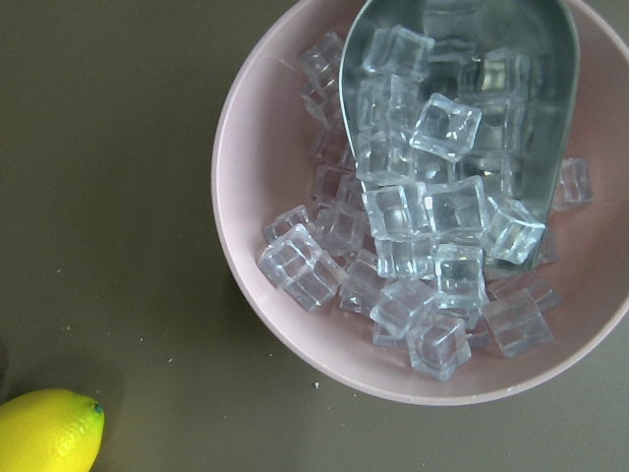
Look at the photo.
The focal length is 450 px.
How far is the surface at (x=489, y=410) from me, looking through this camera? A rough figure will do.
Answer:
Looks like 0.29 meters.
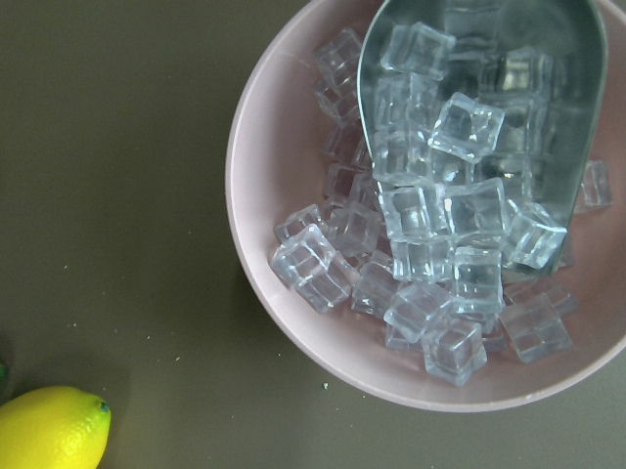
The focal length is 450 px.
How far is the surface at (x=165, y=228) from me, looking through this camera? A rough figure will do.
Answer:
Looks like 0.30 meters.
